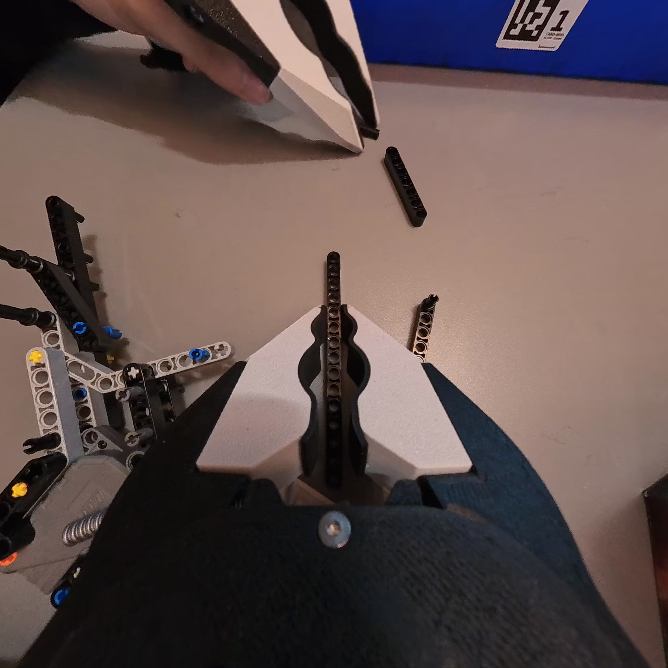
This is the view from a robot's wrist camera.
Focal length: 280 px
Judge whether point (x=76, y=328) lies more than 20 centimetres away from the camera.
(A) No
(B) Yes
(A) No
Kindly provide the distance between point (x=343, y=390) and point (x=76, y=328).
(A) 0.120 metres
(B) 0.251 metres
(A) 0.120 metres
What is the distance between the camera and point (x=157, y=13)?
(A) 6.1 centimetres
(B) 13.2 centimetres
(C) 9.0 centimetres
(B) 13.2 centimetres
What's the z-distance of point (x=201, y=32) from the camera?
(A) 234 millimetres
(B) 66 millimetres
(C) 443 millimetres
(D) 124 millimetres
(D) 124 millimetres
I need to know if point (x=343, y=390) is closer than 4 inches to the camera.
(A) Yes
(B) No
(B) No
